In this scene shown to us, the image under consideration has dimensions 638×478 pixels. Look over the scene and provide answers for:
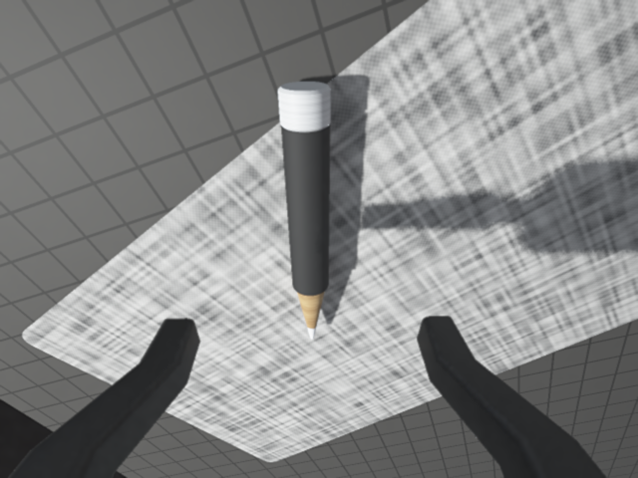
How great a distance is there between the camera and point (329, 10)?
0.116 meters

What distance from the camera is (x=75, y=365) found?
218 millimetres

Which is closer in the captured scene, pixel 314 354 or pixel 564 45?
pixel 564 45

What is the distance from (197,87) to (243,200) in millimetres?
49

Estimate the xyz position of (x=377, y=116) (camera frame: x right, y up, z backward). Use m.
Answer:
(0.023, 0.048, -0.135)

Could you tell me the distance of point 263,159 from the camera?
0.144 metres

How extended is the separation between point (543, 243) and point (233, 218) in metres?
0.155

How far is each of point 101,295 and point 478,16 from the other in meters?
0.213

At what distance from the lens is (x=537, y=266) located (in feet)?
0.600

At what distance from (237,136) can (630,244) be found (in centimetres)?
20.2

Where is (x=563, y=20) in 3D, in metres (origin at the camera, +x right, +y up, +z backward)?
(0.085, 0.076, -0.119)

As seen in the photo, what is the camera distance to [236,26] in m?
0.117

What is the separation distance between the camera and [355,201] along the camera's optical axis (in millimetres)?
157

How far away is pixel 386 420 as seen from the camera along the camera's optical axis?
272 millimetres

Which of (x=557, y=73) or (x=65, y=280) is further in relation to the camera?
(x=65, y=280)

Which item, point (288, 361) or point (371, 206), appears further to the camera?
point (288, 361)

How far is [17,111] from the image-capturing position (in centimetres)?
13.1

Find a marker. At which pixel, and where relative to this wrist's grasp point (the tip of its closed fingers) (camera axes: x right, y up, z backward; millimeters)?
[307, 189], offset (-1, 49, -20)
